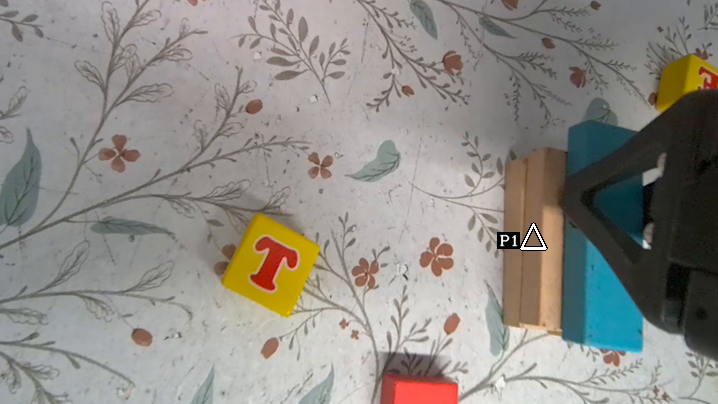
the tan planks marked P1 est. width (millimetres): 28
